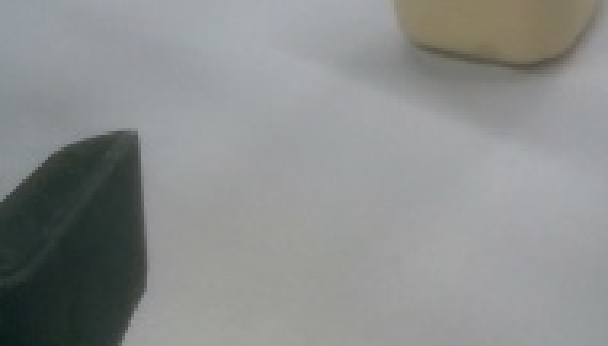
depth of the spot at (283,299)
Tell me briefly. Looking through the camera, the spot at (283,299) is about 240 millimeters away.
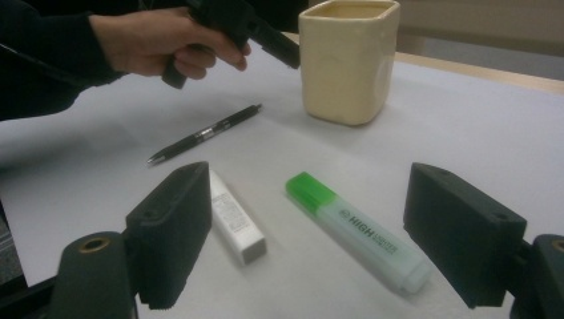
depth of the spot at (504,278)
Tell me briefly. Looking through the camera, the spot at (504,278) is about 68 millimeters away.
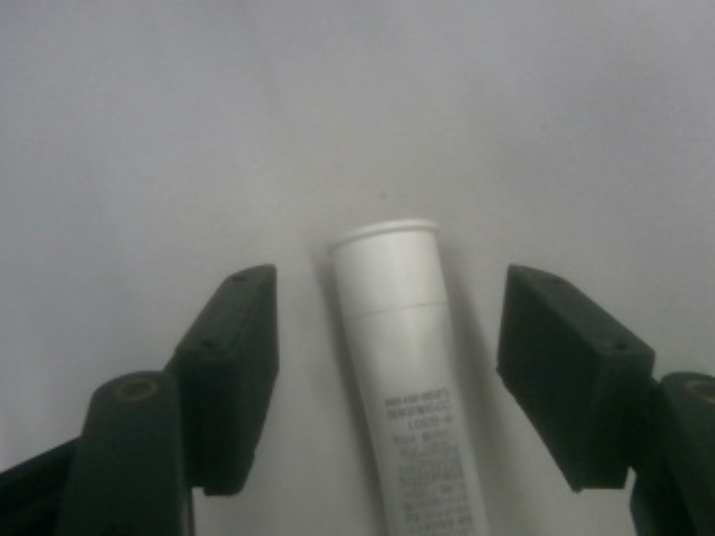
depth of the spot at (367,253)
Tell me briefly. Looking through the camera, the spot at (367,253) is about 105 millimeters away.
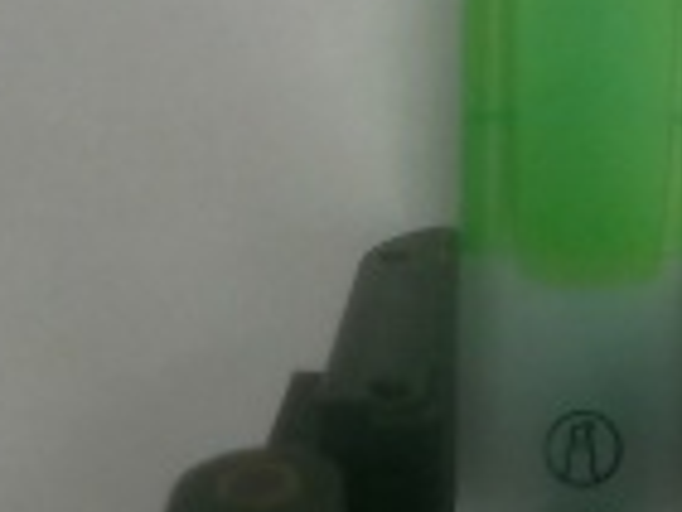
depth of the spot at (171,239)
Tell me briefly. Looking through the camera, the spot at (171,239) is about 122 millimeters away.
